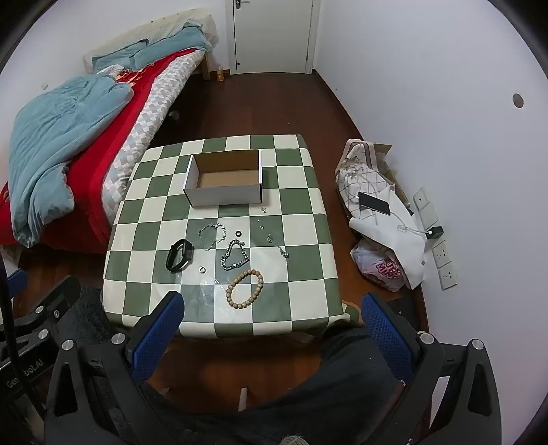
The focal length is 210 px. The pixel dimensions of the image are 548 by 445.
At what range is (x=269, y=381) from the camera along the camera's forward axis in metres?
0.684

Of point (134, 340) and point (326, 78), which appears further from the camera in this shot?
point (326, 78)

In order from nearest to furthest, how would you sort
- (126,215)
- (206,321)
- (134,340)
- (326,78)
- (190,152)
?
(134,340) → (206,321) → (126,215) → (190,152) → (326,78)

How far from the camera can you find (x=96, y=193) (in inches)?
19.46

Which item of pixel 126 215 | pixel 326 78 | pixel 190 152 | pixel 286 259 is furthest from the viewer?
pixel 326 78

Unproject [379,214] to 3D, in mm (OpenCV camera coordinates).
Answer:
(444, -74, 801)

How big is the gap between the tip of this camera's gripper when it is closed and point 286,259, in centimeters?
32.5

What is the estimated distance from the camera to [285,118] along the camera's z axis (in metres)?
1.448

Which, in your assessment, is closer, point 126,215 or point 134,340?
point 134,340

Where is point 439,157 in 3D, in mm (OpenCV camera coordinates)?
(674, -303, 612)

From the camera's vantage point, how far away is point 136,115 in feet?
2.288

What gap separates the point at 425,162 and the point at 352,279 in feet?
2.077

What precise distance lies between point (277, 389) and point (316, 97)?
85.26 inches

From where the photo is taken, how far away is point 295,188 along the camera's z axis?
0.543 metres

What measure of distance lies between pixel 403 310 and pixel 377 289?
0.173 m

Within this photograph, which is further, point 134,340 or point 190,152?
point 190,152

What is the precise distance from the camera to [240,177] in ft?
1.823

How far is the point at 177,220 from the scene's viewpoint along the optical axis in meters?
0.489

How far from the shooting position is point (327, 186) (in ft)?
3.738

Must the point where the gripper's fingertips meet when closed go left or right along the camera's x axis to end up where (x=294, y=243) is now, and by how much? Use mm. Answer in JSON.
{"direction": "right", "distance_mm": 48}

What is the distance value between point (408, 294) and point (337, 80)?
174.2 centimetres

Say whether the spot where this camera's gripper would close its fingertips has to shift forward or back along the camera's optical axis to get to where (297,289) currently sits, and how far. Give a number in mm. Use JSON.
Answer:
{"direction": "forward", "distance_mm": 293}

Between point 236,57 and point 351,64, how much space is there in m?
1.348

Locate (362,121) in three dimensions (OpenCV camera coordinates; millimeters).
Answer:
(614, -759, 1208)

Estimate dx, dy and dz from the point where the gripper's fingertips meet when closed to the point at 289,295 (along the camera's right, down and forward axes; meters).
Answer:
(0.034, 0.092, 0.287)

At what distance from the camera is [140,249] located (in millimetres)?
450

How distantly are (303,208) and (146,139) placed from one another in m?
0.700
